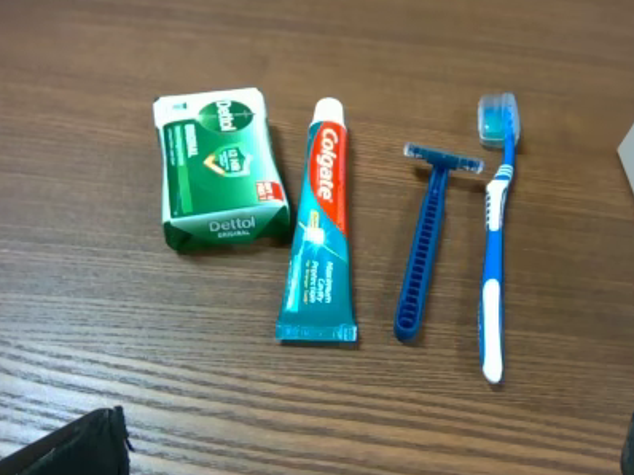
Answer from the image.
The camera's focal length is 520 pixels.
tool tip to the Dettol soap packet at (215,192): 16.9 centimetres
